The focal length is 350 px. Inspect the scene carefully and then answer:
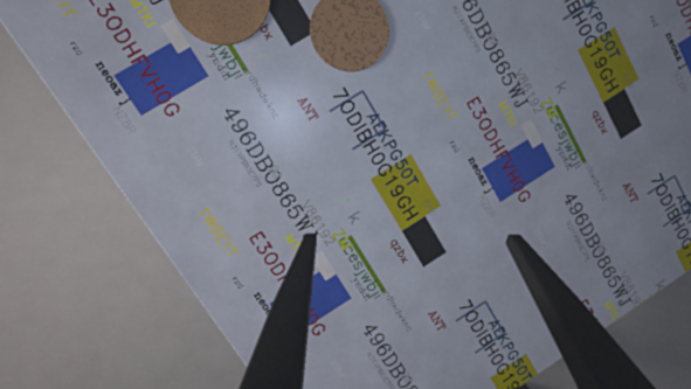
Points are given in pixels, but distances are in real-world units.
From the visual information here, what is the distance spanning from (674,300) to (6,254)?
88.75 inches

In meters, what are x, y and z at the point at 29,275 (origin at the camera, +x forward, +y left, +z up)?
(1.048, 0.940, -0.240)

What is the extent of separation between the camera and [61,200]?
3.409 feet

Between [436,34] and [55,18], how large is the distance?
0.386 m

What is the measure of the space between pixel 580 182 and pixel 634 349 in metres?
1.331

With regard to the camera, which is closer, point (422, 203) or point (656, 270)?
point (422, 203)

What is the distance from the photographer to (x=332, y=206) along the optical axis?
0.388m

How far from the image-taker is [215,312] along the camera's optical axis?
0.384 metres

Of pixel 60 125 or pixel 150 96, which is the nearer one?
pixel 150 96

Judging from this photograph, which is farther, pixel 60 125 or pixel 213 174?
pixel 60 125

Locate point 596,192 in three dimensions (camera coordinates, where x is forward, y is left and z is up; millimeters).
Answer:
(422, -305, 3)

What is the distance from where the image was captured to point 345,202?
389mm

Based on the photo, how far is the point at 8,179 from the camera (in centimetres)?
101.8

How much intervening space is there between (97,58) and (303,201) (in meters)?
0.249

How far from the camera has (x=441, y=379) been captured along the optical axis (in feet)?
1.382

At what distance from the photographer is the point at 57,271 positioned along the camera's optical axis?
1.056 m

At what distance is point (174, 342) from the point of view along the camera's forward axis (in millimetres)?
1114
